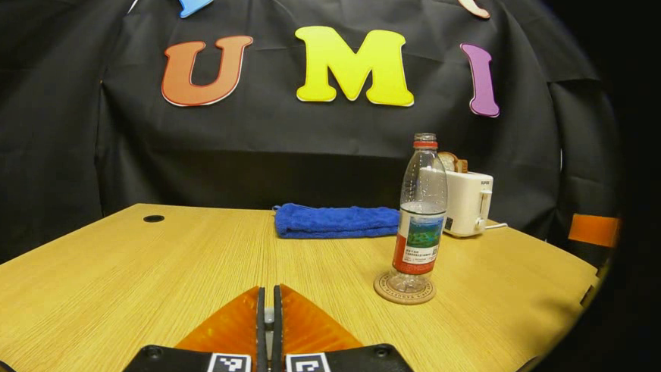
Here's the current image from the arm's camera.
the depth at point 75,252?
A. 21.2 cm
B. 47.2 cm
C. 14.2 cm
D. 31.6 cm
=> A
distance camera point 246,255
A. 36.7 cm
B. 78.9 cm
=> A
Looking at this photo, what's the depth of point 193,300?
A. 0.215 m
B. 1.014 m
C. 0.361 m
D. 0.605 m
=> A
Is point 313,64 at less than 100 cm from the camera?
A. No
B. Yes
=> B
